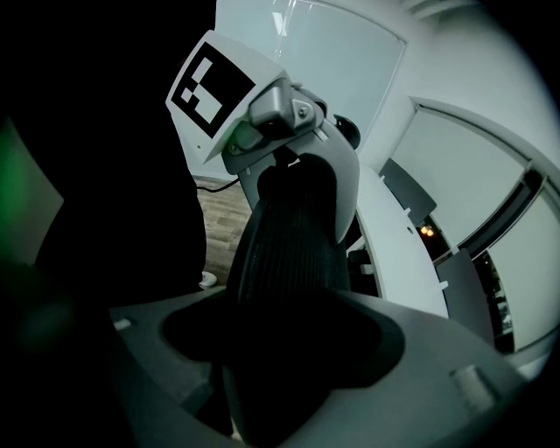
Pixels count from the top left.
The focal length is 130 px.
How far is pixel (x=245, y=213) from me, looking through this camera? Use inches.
59.9
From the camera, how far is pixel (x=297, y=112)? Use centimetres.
6.9
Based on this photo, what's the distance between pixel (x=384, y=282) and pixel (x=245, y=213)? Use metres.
1.420
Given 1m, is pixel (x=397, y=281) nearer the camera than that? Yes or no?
yes
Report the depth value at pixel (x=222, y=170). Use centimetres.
172.4
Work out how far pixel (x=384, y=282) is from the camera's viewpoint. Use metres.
0.452
